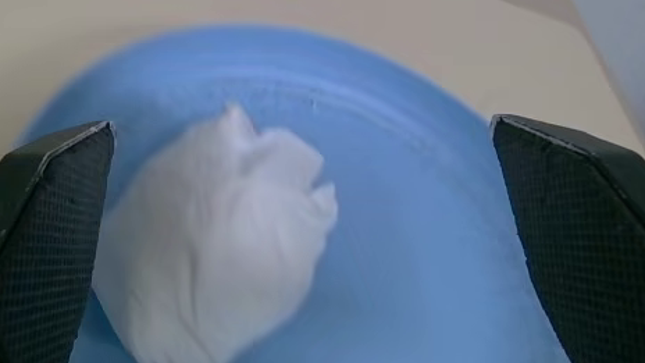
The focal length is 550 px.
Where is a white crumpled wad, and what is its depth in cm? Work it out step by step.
Position in the image: (218, 255)
Edges: (147, 160), (282, 323)
Size in the image = sqrt((282 - 147)**2 + (323 - 160)**2) = 212 px
Actual size ~ 6.6 cm
Depth = focal length * actual size / size in the image = 550 * 6.6 / 212 = 17.1 cm
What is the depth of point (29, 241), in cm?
6.7
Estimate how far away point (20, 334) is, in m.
0.06
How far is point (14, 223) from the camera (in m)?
0.06
